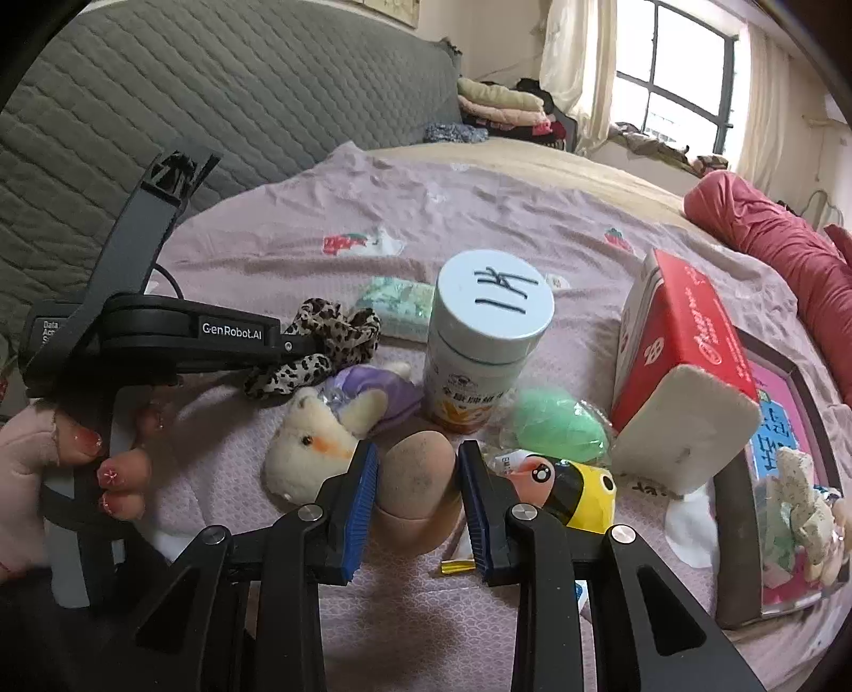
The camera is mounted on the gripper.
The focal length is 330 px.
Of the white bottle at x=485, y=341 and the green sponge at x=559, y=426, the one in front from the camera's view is the white bottle.
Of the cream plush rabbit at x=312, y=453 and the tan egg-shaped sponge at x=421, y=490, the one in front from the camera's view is the tan egg-shaped sponge.
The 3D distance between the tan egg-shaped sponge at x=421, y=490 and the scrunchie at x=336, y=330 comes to 4.8 in.
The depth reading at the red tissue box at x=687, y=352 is 4.7 in.
